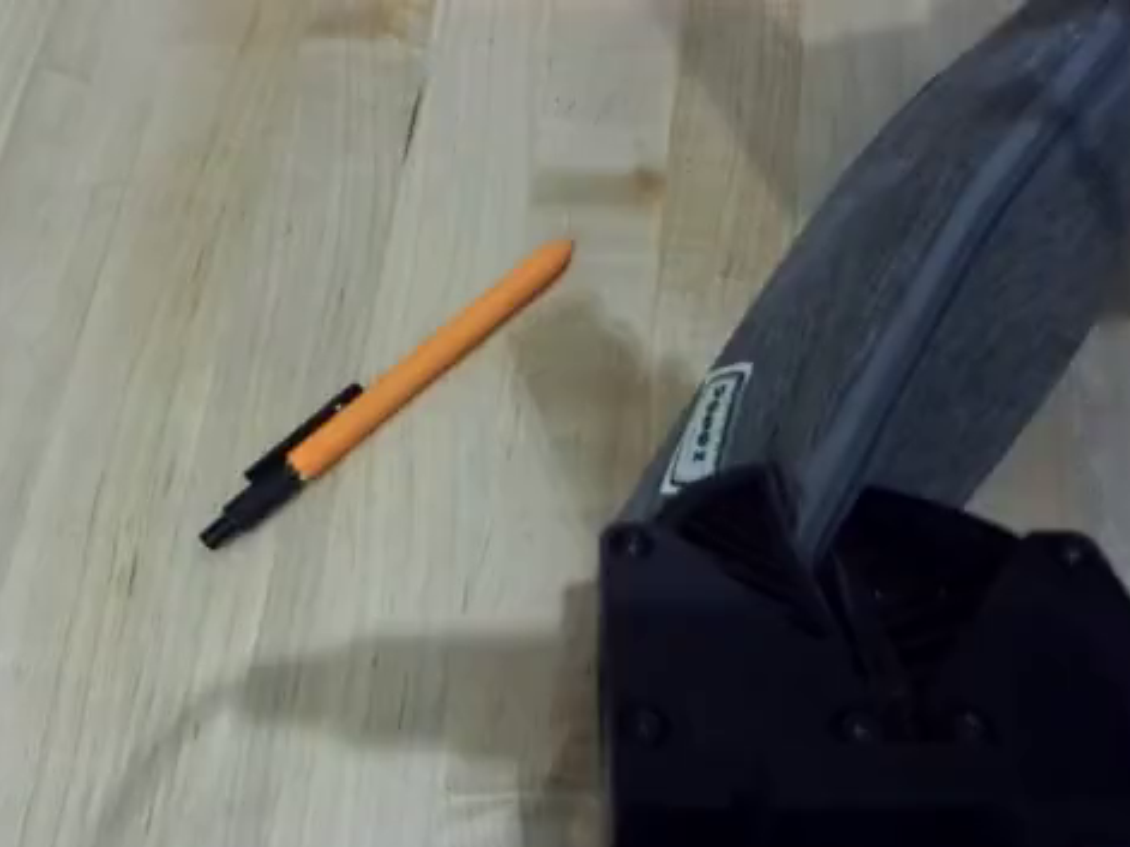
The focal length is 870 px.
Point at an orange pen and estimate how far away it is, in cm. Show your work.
Pixel: (358, 411)
Edge pixels: (202, 540), (565, 241)
Apparent size = √((565 - 202)² + (540 - 241)²) = 470 px
Actual size ≈ 14.5 cm
Distance from the camera = focal length · actual size / apparent size = 870 · 14.5 / 470 = 26.8 cm
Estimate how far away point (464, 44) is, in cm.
32.0
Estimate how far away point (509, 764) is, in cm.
24.4
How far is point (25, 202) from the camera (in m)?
0.296
